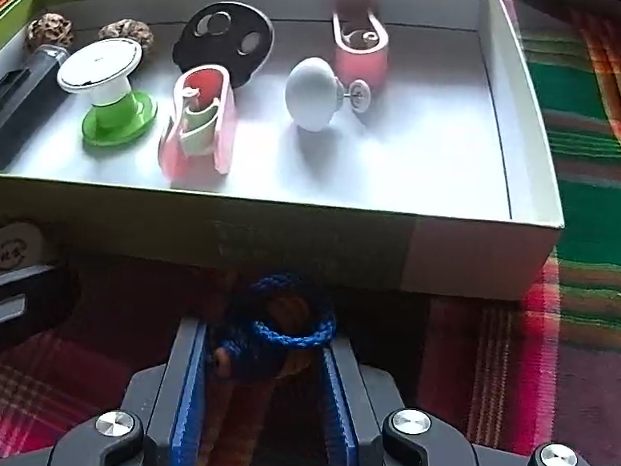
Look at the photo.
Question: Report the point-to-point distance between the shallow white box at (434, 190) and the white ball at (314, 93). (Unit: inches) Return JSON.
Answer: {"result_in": 2}

